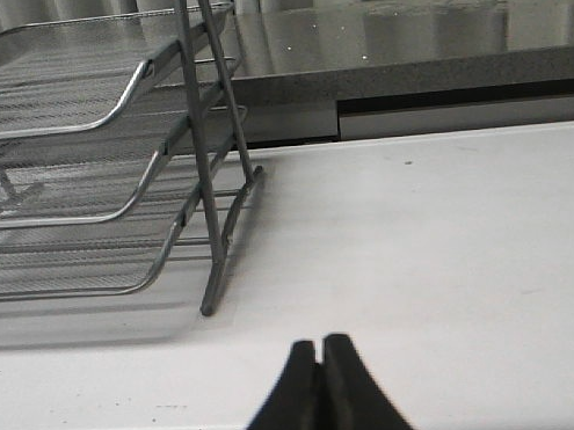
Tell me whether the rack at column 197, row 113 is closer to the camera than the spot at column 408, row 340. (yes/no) no
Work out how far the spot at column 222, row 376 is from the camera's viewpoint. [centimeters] Roughly 39 cm from the viewpoint.
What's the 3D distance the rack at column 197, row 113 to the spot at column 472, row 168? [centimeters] ~32 cm
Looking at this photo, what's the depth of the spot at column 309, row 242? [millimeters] Looks like 533 mm.
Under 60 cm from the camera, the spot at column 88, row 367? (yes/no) yes
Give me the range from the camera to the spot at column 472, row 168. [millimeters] Depth: 627 mm.
